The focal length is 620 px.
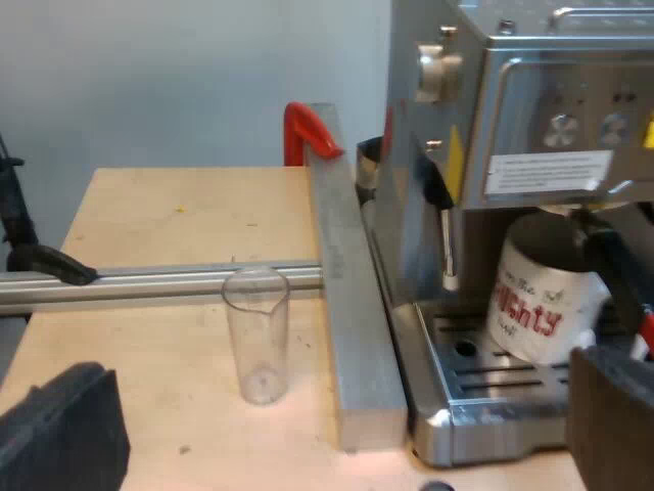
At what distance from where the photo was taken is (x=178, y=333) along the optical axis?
1.890 feet

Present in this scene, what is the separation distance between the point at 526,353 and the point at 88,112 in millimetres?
859

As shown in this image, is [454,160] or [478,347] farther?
[478,347]

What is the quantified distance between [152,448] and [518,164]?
13.41 inches

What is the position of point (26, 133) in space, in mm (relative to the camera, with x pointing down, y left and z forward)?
(-216, 524, 1060)

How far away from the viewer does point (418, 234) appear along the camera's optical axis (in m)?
0.509

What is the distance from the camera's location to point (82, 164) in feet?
3.608

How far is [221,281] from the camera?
0.604m

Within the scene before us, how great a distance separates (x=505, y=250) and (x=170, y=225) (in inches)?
15.66

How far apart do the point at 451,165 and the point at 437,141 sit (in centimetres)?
2.9

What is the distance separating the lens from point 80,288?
0.594m

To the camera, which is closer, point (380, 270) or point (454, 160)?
point (454, 160)

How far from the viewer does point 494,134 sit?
0.330 meters

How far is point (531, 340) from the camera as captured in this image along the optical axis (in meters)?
0.483

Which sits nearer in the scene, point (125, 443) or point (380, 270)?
point (125, 443)

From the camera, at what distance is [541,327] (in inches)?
18.61

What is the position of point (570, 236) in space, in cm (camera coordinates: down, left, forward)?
(-1.8, -17.2, 45.5)

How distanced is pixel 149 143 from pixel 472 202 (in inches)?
33.76

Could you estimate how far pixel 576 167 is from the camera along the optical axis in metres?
0.347

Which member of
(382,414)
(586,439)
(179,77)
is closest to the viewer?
(586,439)

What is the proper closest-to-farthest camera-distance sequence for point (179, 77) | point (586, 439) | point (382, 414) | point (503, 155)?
1. point (586, 439)
2. point (503, 155)
3. point (382, 414)
4. point (179, 77)

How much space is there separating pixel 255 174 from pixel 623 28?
0.552 m

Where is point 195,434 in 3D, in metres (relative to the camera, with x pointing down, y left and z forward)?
(0.136, 0.110, 0.491)
